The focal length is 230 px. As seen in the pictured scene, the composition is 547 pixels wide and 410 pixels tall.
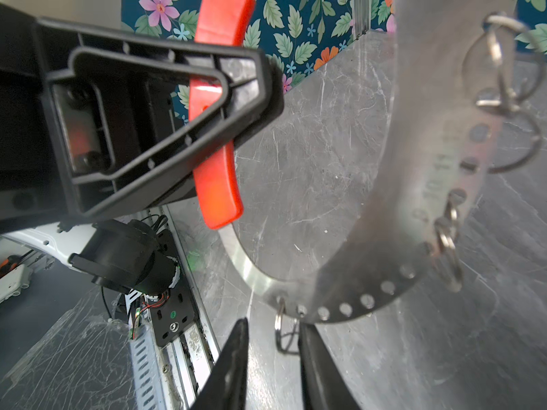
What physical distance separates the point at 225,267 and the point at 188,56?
1.170ft

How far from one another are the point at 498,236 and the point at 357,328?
0.686 ft

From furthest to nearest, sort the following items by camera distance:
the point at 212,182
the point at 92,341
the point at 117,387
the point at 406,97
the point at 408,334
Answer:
1. the point at 92,341
2. the point at 117,387
3. the point at 408,334
4. the point at 212,182
5. the point at 406,97

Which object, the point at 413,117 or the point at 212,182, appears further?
the point at 212,182

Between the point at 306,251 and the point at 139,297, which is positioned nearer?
the point at 306,251

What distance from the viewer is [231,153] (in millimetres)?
83

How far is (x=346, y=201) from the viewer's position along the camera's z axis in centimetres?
38.7

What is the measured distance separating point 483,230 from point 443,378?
0.584 ft

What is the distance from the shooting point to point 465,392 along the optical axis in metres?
0.235

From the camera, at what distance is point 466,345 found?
252 mm

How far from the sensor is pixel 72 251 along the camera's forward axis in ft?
0.937

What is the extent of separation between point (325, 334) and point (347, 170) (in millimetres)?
255

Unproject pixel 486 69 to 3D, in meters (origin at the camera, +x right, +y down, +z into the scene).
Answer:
(0.050, -0.030, 0.054)

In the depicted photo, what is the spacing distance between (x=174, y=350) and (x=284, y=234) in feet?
0.758

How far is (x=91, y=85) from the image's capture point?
3.12 inches

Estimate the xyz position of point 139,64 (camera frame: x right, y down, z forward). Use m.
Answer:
(-0.043, -0.042, 0.072)

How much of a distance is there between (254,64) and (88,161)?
0.213ft

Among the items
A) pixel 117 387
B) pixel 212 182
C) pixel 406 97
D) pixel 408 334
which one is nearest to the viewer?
pixel 406 97

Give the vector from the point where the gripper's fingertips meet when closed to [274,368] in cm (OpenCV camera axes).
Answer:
(0.2, 14.6, 20.2)

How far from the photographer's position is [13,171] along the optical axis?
0.076m

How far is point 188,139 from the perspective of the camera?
7.5 centimetres

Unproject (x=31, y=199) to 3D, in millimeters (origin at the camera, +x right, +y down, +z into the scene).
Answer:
(-85, -2, 81)

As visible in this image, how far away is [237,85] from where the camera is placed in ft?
0.228

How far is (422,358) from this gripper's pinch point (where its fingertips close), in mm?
256

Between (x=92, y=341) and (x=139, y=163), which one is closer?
(x=139, y=163)

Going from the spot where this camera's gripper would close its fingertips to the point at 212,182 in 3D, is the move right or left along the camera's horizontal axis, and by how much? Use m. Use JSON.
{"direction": "left", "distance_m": 0.021}

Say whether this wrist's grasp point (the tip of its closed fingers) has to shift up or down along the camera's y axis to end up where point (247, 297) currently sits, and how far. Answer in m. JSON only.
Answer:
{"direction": "down", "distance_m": 0.084}
